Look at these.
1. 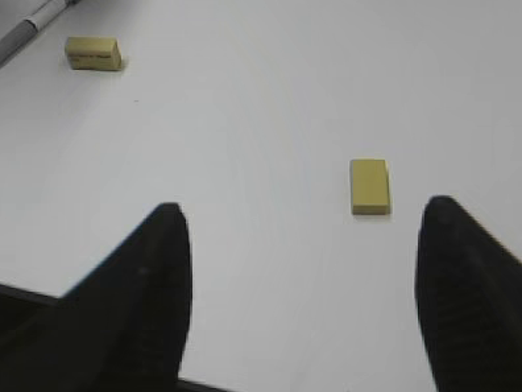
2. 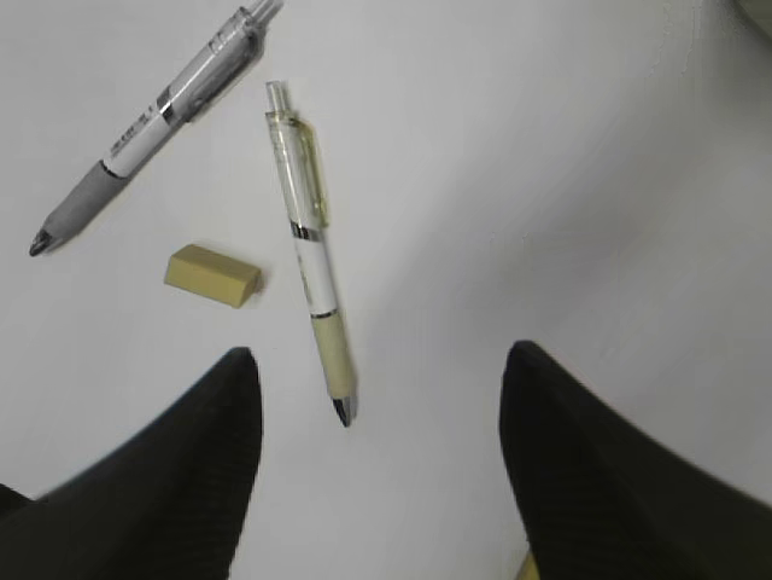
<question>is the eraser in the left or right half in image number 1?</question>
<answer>right</answer>
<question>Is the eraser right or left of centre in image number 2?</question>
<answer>left</answer>
